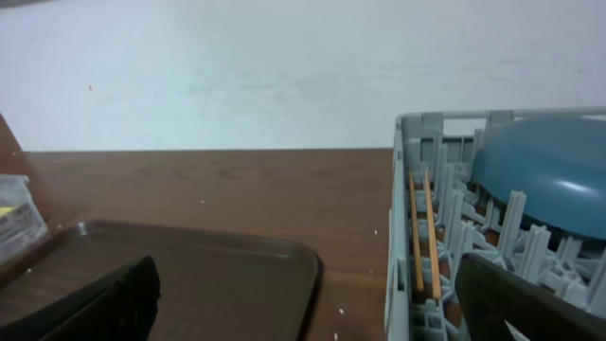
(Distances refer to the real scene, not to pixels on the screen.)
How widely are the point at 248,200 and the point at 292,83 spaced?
243 millimetres

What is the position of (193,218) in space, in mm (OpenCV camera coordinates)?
(-167, 77, 482)

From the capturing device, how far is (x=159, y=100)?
0.693m

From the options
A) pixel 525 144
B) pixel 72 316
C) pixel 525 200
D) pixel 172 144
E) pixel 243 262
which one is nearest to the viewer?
pixel 72 316

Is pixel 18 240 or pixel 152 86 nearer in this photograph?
pixel 18 240

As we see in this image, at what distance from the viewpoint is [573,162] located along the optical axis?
0.279m

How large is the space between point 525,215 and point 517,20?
0.328m

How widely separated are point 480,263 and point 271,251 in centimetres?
32.7

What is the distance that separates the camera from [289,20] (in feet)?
1.779

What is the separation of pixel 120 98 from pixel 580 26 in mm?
876

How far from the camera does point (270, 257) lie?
38.3 cm

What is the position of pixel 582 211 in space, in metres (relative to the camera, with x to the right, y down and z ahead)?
(0.244, 0.037, 0.263)

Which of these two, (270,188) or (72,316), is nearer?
(72,316)

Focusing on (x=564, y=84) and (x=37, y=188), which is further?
(x=37, y=188)

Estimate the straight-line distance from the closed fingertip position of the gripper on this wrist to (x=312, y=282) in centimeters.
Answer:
25.5

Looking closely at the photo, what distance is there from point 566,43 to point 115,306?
0.624 m

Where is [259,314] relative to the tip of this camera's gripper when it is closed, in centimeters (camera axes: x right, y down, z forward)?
(-4.1, 11.3, 21.5)

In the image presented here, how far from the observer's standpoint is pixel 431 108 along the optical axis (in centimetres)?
54.5

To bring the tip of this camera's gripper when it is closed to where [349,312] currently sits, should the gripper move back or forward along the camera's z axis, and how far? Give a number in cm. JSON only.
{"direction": "forward", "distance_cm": 20.8}

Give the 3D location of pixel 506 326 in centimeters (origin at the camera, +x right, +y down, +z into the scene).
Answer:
(5.2, 4.0, 7.7)

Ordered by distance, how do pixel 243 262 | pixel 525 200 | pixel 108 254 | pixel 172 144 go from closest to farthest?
pixel 525 200, pixel 243 262, pixel 108 254, pixel 172 144

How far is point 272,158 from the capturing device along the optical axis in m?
0.636

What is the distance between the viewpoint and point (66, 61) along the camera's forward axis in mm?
712

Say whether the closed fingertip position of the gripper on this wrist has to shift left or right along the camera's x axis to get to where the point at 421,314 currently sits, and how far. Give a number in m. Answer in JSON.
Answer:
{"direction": "right", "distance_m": 0.107}

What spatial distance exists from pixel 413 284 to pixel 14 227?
0.548 metres

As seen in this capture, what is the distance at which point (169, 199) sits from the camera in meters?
0.543

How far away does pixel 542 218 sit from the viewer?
0.285 metres
